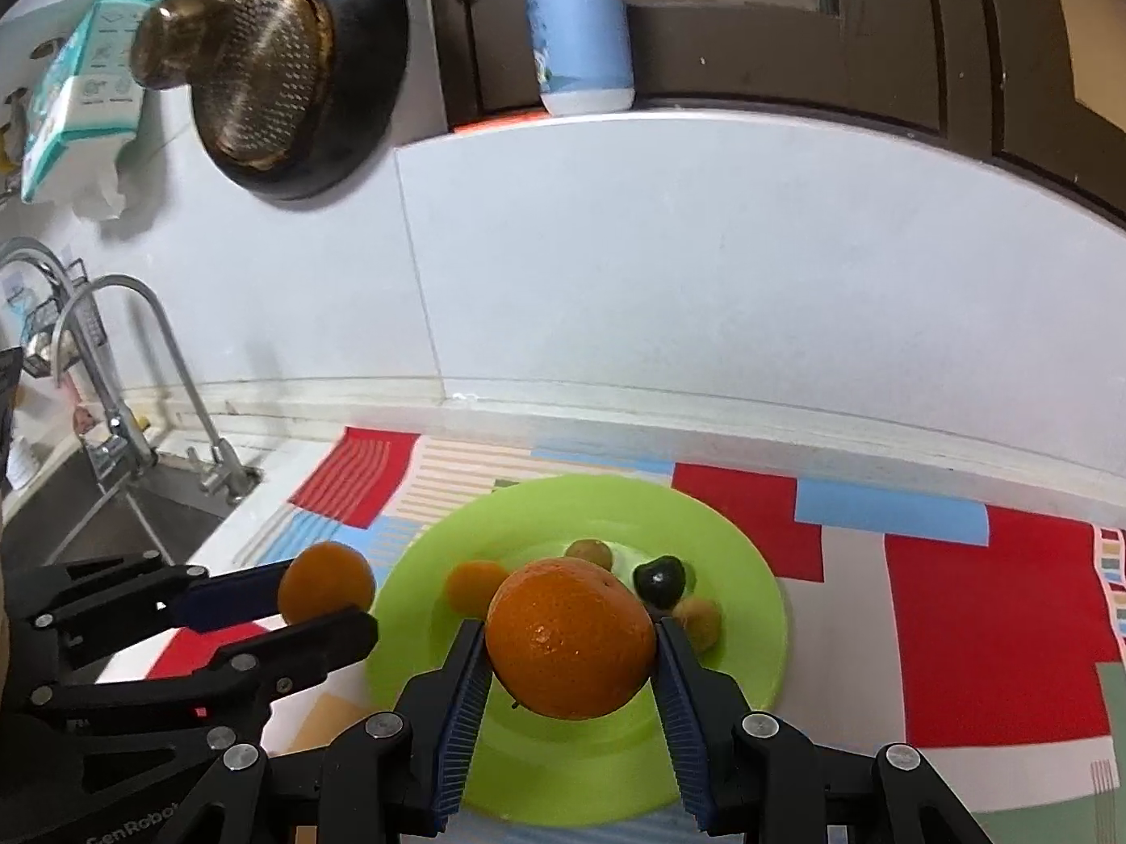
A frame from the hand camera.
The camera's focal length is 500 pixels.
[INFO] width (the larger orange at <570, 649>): 3.7 cm.
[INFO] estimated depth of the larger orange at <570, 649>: 10.2 cm.
